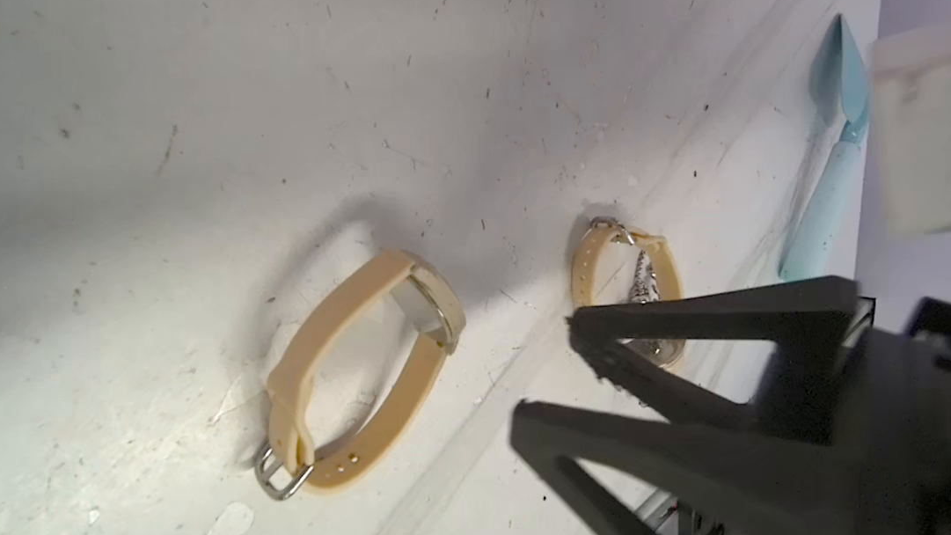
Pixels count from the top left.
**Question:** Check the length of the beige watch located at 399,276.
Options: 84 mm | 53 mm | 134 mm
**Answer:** 84 mm

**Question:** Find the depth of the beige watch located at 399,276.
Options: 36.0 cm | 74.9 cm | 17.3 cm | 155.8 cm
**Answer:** 17.3 cm

